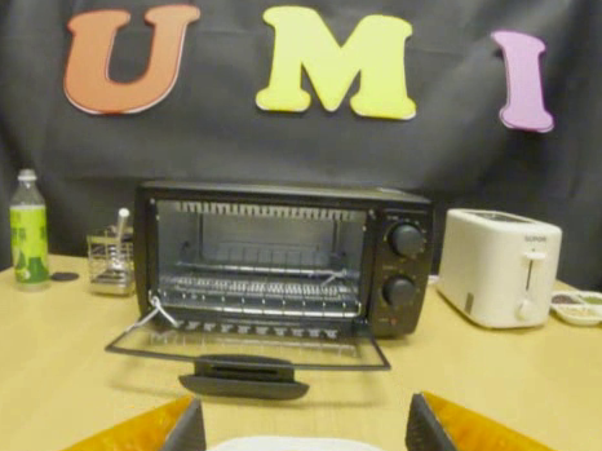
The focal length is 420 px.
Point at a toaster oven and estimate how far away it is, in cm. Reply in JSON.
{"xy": [279, 266], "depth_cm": 64.6}
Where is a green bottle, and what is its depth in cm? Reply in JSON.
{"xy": [26, 211], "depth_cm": 52.7}
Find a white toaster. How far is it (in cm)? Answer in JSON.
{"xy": [498, 266], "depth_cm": 52.4}
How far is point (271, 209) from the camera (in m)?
0.447
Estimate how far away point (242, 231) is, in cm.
65.7
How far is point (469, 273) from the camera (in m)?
0.577
